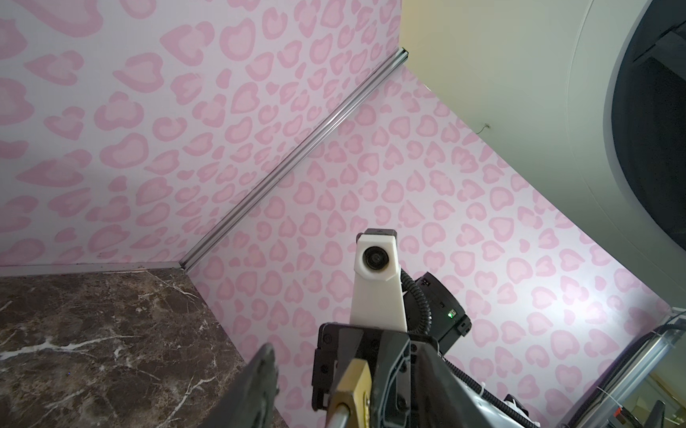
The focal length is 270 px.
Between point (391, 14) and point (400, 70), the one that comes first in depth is point (391, 14).
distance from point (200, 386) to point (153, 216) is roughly 0.361 m
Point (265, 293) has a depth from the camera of 0.836 m.
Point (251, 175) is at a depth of 0.778 m.
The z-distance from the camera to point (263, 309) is 0.829 m.
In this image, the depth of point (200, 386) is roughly 0.566 m.
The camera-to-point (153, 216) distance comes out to 0.611 m.
